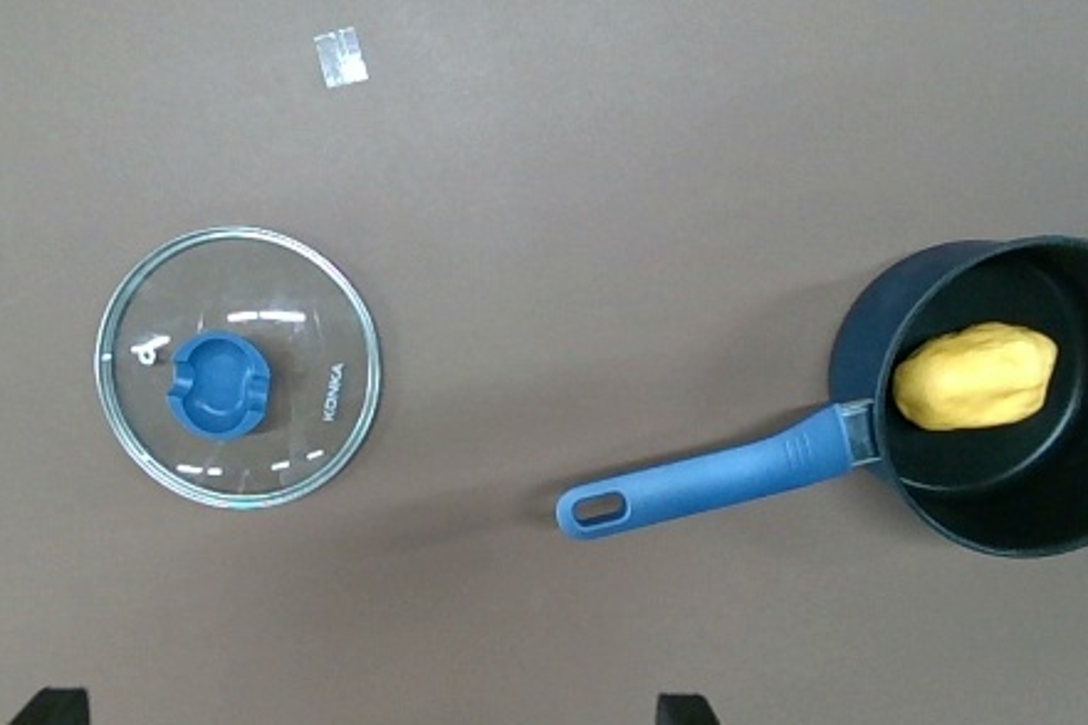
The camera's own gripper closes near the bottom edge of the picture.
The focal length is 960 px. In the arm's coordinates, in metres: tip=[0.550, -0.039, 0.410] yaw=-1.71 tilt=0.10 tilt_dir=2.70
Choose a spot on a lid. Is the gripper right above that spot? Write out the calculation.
Lid: at (236, 350)
Where the gripper would land: (441, 327)
Offset right in the image: about -0.113 m
Offset up in the image: about -0.004 m
Image right, in the arm's axes = (cos(yaw), sin(yaw)) = (cos(-1.71), sin(-1.71)) = (-0.139, -0.990)
Image up, in the arm's axes = (-sin(yaw), cos(yaw)) = (0.990, -0.139)
Move = offset right * image right + offset up * image up = -0.113 * (-0.139, -0.990) + (-0.004) * (0.990, -0.139) = (0.012, 0.112) m
Goal = tip + move = (0.550, -0.039) + (0.012, 0.112) = (0.562, 0.073) m
Distance to move = sqrt(0.012^2 + 0.112^2) = 0.113 m
Lined up (within 0.02 m)? 0.113 >= 0.02, so no
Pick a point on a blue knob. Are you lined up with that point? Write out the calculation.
Blue knob: at (218, 394)
Where the gripper would land: (441, 327)
Offset right in the image: about -0.123 m
Offset up in the image: about -0.028 m
Image right, in the arm's axes = (cos(yaw), sin(yaw)) = (cos(-1.71), sin(-1.71)) = (-0.139, -0.990)
Image up, in the arm's axes = (-sin(yaw), cos(yaw)) = (0.990, -0.139)
Move = offset right * image right + offset up * image up = -0.123 * (-0.139, -0.990) + (-0.028) * (0.990, -0.139) = (-0.011, 0.126) m
Goal = tip + move = (0.550, -0.039) + (-0.011, 0.126) = (0.539, 0.087) m
Distance to move = sqrt((-0.011)^2 + 0.126^2) = 0.126 m
Lined up (within 0.02 m)? 0.126 >= 0.02, so no
